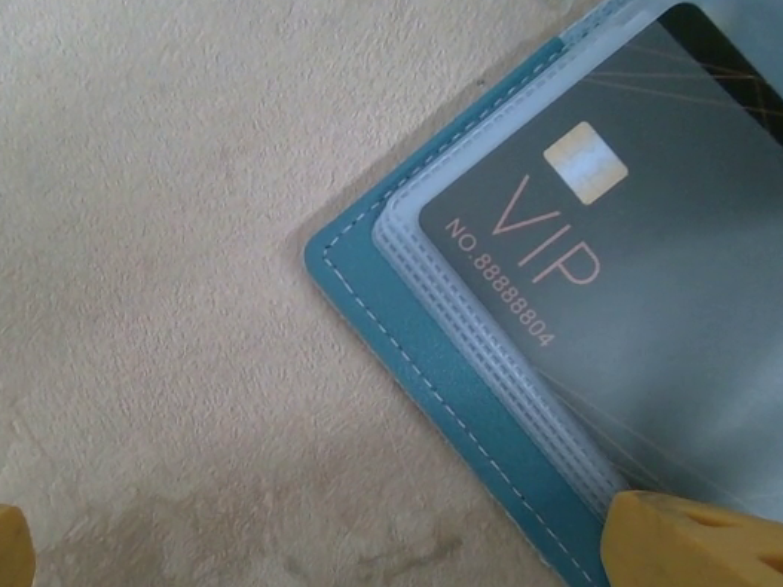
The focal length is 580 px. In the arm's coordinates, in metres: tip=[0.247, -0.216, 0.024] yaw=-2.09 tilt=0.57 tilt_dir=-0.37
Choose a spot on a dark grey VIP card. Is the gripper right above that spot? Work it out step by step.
Dark grey VIP card: pixel (617, 235)
Spot straight below the gripper: (316, 510)
Offset right in the image ~ 0.050 m
Offset up in the image ~ 0.047 m
Image right, in the arm's axes = (cos(yaw), sin(yaw)) = (cos(-2.09), sin(-2.09)) = (-0.496, -0.868)
Image up, in the arm's axes = (-sin(yaw), cos(yaw)) = (0.868, -0.496)
Move = offset right * image right + offset up * image up = 0.050 * (-0.496, -0.868) + 0.047 * (0.868, -0.496) = (0.016, -0.067) m
Target = tip + move = (0.247, -0.216) + (0.016, -0.067) = (0.263, -0.283) m
Distance to move = sqrt(0.016**2 + (-0.067)**2) = 0.069 m
Lined up (within 0.02 m)? 0.069 >= 0.02, so no
